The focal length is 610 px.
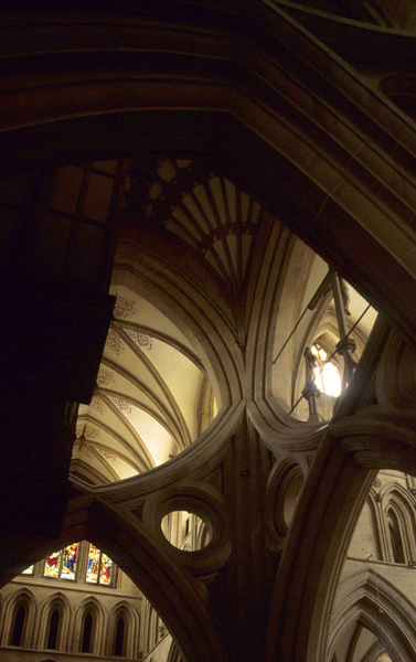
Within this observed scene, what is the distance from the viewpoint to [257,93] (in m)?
4.72

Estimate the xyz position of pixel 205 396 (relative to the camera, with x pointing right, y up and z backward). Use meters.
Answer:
(-0.05, -1.54, -14.23)

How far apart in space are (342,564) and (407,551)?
9.16ft

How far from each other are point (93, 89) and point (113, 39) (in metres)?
0.35

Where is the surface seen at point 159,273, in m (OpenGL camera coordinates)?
(-0.88, 1.06, -11.02)

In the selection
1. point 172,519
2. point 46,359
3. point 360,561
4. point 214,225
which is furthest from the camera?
point 172,519

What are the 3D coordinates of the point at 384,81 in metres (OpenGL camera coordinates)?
(1.44, 2.04, -4.94)

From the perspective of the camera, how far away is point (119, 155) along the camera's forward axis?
4.48 metres

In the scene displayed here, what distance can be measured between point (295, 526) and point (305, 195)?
14.1ft

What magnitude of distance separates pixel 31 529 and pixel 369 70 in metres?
4.62

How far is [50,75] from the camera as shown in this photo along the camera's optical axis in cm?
372

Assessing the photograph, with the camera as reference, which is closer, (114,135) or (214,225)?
(114,135)

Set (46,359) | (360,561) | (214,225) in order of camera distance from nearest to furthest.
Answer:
(46,359) → (360,561) → (214,225)

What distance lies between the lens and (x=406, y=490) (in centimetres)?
1040

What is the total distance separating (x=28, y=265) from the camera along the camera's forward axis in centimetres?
363

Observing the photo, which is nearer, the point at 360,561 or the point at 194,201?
the point at 360,561

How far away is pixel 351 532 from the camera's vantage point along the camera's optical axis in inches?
290

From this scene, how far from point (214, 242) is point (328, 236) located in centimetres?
623

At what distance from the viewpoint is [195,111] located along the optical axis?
15.3 feet

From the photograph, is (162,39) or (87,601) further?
(87,601)

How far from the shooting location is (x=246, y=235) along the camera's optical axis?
1080cm

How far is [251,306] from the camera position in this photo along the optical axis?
34.7 feet

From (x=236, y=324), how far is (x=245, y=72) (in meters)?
6.19
